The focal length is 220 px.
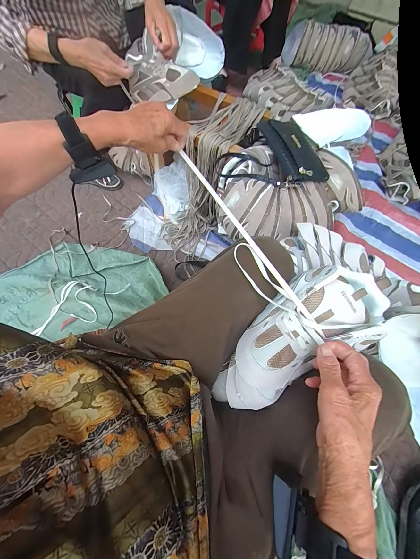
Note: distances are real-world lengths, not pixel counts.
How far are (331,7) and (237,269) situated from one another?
2.225 metres

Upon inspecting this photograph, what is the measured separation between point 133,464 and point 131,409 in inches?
2.45

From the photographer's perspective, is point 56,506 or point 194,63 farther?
point 194,63

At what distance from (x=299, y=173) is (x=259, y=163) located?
0.107 meters

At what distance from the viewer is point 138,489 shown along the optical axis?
19.1 centimetres

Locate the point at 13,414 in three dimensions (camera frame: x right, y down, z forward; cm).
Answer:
(-16.2, 11.2, 18.0)

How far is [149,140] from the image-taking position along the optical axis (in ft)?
1.126

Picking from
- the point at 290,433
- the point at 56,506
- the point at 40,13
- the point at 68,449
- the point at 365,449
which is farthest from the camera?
the point at 40,13

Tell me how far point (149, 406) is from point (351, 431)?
0.220m

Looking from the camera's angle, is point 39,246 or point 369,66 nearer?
point 39,246

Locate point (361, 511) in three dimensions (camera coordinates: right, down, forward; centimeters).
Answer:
(13.0, 19.9, 18.7)

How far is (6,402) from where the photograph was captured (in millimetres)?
182

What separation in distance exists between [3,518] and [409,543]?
86.9cm

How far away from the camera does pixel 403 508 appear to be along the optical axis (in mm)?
558

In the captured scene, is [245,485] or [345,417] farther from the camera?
[245,485]

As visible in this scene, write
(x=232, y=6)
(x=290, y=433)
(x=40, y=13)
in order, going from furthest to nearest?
(x=232, y=6) > (x=40, y=13) > (x=290, y=433)

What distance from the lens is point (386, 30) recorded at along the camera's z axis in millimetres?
1235

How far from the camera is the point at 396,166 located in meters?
0.881

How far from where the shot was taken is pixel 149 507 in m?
0.185

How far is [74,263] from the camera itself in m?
0.836

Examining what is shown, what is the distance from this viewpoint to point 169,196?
862 mm

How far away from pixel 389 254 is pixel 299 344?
855 mm

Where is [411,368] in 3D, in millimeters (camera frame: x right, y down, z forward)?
(310, 136, 335)
